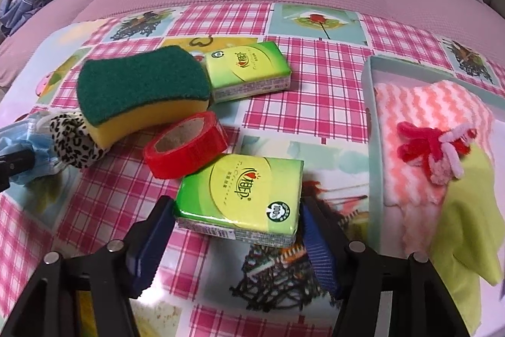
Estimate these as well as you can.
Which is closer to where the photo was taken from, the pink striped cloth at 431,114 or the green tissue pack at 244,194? the green tissue pack
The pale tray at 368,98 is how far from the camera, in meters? 0.15 meters
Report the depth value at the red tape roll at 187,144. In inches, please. 5 inches
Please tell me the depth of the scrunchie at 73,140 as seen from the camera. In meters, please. 0.15 meters
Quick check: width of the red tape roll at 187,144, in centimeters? 5 centimeters
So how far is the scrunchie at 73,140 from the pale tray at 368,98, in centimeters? 23 centimeters
